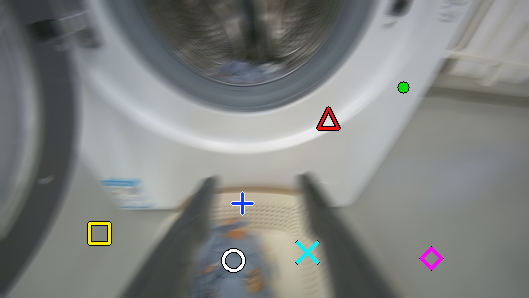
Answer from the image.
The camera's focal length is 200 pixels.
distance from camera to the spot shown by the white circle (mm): 362
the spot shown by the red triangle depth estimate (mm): 357
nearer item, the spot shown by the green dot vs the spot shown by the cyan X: spot shown by the green dot
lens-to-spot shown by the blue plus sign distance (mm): 445
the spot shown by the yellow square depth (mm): 453
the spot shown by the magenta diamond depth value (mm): 467
